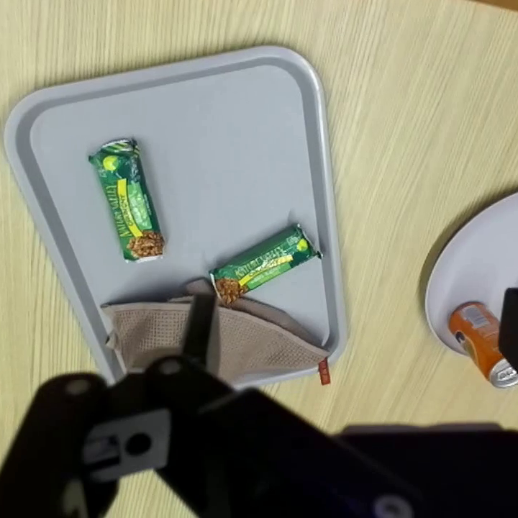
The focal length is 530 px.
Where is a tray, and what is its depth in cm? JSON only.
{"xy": [219, 114], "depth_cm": 51.3}
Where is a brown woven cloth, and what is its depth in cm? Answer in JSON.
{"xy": [261, 350], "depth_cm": 64.6}
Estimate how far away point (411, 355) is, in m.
0.724
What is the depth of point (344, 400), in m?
0.748
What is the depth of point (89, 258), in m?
0.569
